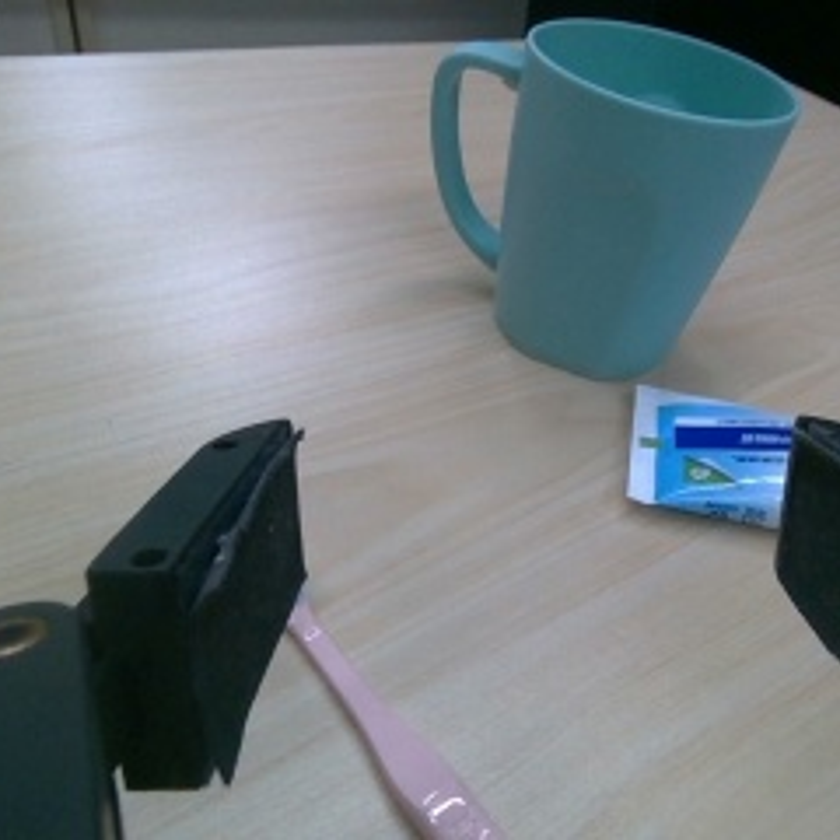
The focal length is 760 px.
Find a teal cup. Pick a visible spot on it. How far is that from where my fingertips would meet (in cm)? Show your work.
Where the fingertips would meet: pixel (534, 470), depth ≈ 11.4 cm
Teal cup: pixel (656, 120), depth ≈ 20.6 cm
Forward = object depth − fingertip depth = 20.6 − 11.4 = 9.2 cm
Right of the fingertips ≈ 4.1 cm
Down from the fingertips ≈ -8.9 cm
Distance = √(forward² + right² + down²) = √(9.2² + 4.1² + (-8.9)²) = 13.4 cm
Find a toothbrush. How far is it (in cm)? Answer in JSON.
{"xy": [439, 806], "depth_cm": 16.1}
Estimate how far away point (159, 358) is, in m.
0.25
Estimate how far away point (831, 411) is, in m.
0.29
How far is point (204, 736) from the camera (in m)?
0.07
